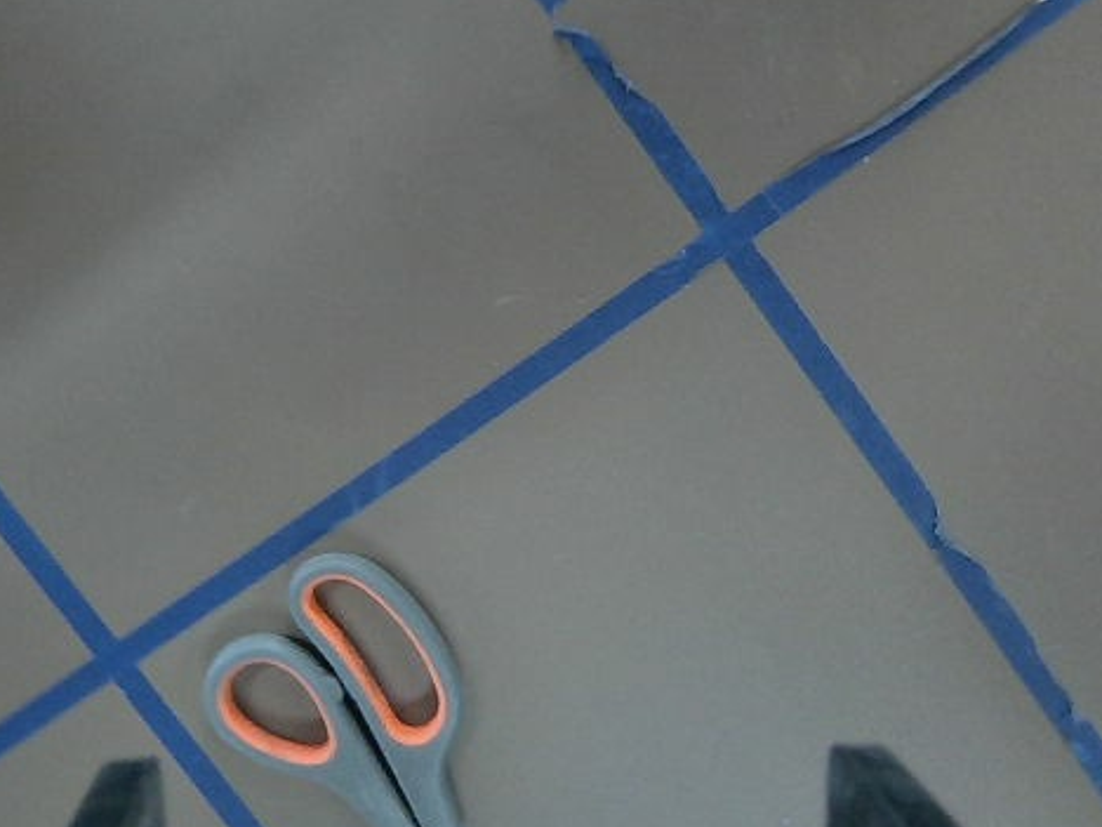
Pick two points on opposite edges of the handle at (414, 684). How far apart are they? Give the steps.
True size: about 3.3 cm
Edges: (364, 715), (453, 661)
Apparent size = sqrt((453 - 364)^2 + (715 - 661)^2) = 104 px
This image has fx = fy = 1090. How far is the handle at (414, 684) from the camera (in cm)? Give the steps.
Depth = focal length * true size / apparent size = 1090 * 3.3 / 104 = 34.6 cm
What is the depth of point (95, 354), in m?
0.35
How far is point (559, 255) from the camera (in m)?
0.33
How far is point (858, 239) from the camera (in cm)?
32.1
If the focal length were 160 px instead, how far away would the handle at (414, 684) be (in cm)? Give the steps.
Depth = focal length * true size / apparent size = 160 * 3.3 / 104 = 5.1 cm
